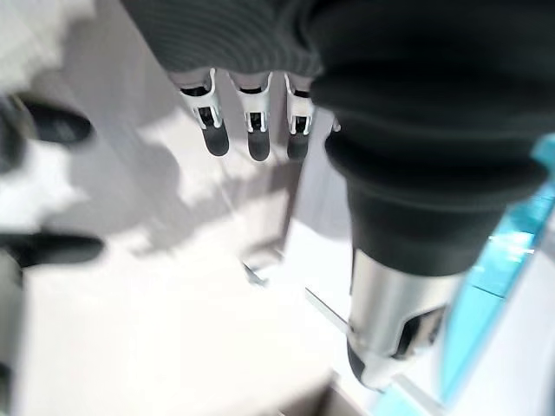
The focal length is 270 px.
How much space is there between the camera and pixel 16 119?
417 mm

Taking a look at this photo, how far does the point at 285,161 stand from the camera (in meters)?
0.722

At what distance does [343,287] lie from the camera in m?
0.489

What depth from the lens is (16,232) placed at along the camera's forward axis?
48.4 centimetres

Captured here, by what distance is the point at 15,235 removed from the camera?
48.3 centimetres

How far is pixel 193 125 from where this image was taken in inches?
23.42

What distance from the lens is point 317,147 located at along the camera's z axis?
1.747 feet

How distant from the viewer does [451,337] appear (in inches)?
13.37

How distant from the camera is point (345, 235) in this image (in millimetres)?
482
